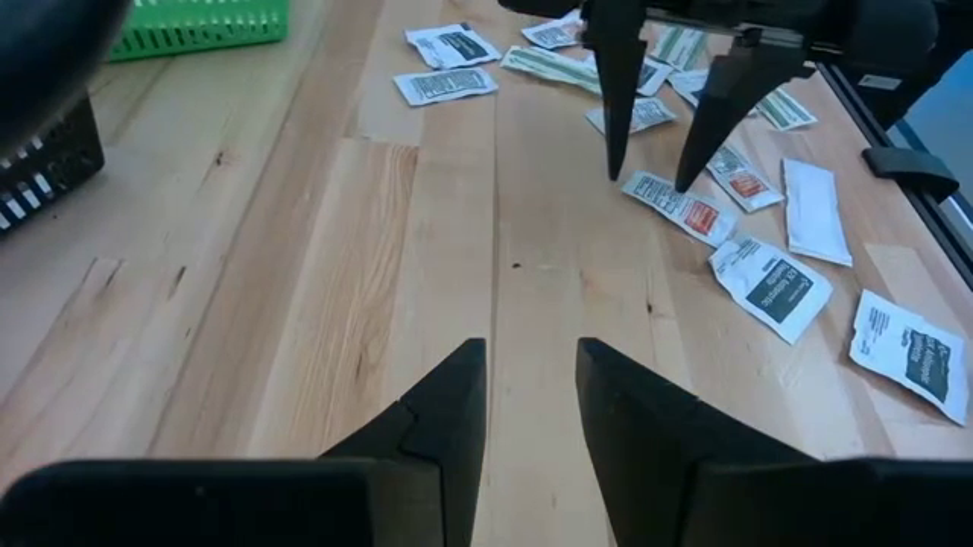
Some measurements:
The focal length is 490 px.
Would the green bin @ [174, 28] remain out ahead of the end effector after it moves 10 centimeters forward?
yes
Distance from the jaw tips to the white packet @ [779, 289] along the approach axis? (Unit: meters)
Projected onto the approach axis, the distance from the fingertips to the white packet @ [779, 289] comes to 0.142 meters.
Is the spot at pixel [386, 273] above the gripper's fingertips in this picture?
Yes.
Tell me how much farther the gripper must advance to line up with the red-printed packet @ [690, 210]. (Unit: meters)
The along-axis distance from the fingertips to the red-printed packet @ [690, 210] works out to 0.182 meters.
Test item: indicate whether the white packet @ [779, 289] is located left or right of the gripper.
To center on the white packet @ [779, 289], the arm must translate right.
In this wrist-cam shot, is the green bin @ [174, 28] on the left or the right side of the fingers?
Measured against the claw, the green bin @ [174, 28] lies left.
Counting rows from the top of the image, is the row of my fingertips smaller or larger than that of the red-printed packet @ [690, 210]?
The row number is larger for the fingertips.
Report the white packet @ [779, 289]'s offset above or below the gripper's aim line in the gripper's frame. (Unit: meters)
For the arm to point straight at the white packet @ [779, 289], its up/down shift in the tool frame is 0.037 meters down.
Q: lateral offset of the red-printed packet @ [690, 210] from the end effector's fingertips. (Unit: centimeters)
Laterally, the red-printed packet @ [690, 210] lies away from the gripper tips by 10.5 centimeters to the right.
